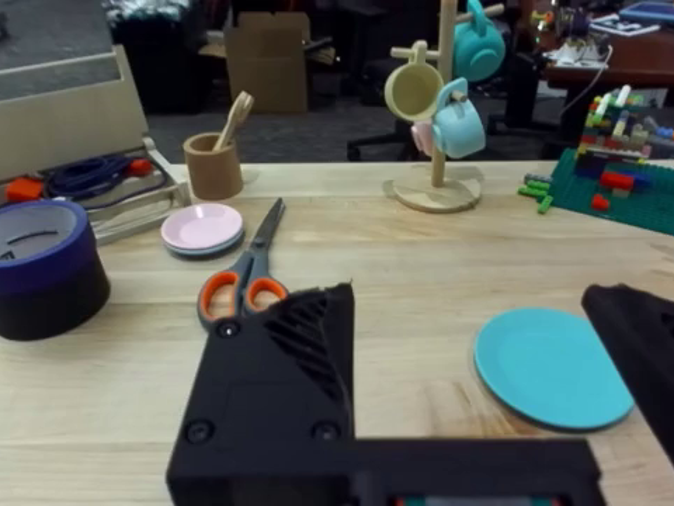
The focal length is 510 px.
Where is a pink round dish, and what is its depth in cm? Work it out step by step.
Position in the image: (204, 225)
Edges: (162, 226), (242, 226)
Size in pixels = 242 - 162 = 80 px
True size ≈ 7.9 cm
Distance = focal length × true size / size in pixels = 510 × 7.9 / 80 = 50.4 cm
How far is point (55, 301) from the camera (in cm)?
39.9
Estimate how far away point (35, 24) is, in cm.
505.3
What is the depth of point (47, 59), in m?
4.111
